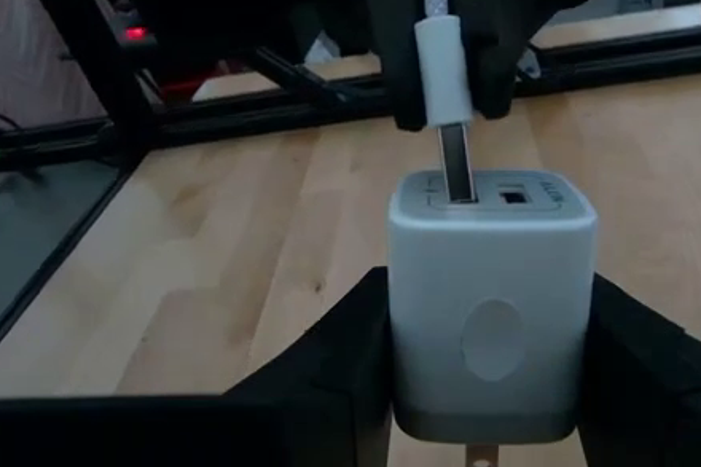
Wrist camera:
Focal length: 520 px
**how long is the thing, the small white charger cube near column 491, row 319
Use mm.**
45 mm.

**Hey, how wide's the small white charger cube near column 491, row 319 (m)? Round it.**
About 0.03 m across.

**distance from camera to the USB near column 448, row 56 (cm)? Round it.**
I'd say 8 cm.

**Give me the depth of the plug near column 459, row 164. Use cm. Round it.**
9 cm, roughly.

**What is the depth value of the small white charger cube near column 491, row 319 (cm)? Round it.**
8 cm from the camera.

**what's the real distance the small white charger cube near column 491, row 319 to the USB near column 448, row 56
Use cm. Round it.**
Around 4 cm.

